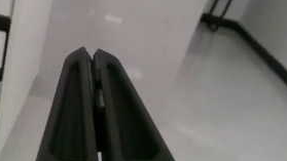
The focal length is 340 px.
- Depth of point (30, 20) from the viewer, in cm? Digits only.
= 92.1
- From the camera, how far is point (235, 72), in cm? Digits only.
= 233.6
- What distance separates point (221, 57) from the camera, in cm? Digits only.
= 247.2
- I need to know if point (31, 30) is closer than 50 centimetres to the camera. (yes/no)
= No
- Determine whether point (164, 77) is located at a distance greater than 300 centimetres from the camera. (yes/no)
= No
